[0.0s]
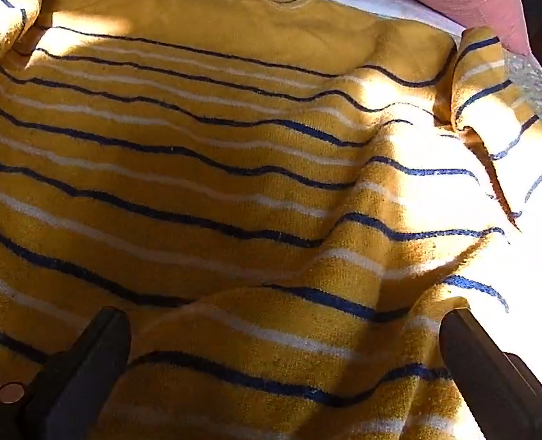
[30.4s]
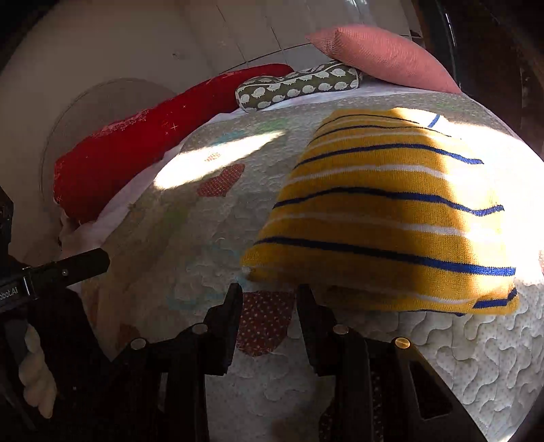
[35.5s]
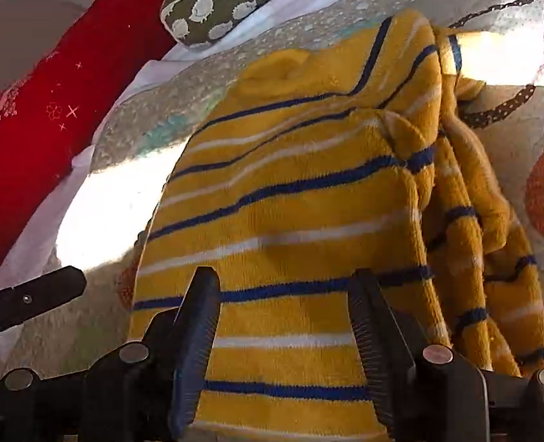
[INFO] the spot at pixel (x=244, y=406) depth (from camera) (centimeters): 16.4
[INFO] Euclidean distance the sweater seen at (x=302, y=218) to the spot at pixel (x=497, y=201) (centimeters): 8.7
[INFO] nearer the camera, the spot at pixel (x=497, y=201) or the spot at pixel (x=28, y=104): spot at pixel (x=497, y=201)
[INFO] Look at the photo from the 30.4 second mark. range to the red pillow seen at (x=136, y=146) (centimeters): 58.1
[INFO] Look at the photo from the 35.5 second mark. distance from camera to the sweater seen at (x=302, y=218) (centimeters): 16.3
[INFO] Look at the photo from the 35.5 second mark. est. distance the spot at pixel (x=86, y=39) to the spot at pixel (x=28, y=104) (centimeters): 17.3
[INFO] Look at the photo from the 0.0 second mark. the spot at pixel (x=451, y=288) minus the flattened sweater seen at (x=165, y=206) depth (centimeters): -2.5
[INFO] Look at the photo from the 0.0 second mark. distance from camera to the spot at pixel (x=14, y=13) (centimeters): 21.6
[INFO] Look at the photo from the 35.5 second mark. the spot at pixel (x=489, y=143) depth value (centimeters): 19.4
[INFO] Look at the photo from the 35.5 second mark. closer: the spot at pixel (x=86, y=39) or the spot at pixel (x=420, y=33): spot at pixel (x=420, y=33)
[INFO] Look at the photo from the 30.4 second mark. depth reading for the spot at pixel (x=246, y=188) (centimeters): 28.4
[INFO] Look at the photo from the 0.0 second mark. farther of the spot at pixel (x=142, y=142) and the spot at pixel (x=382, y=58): spot at pixel (x=382, y=58)
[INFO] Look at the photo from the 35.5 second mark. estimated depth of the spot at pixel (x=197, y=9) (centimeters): 52.6
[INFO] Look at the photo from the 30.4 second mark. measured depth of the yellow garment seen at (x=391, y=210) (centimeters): 10.4
